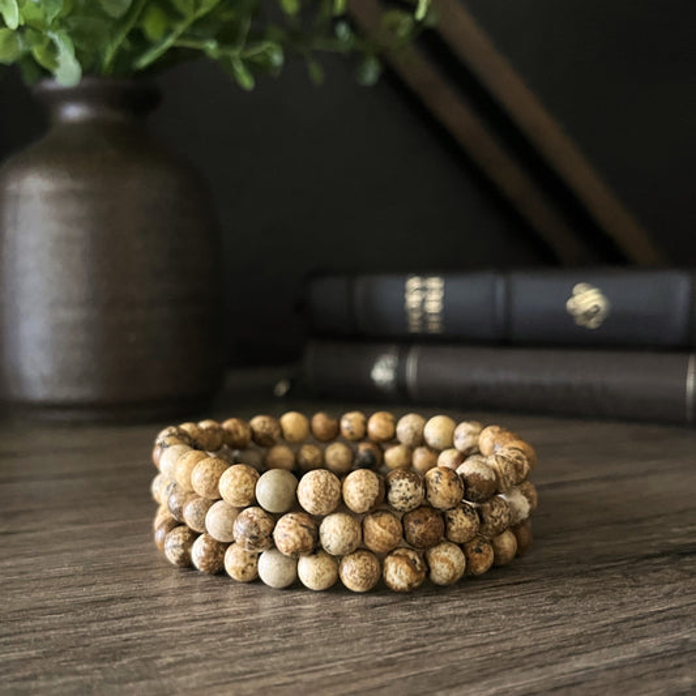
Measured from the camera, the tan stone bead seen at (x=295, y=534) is 23.7 centimetres away.
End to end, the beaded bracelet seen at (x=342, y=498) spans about 7.1 centimetres.
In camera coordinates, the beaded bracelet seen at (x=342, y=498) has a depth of 24.1 centimetres.
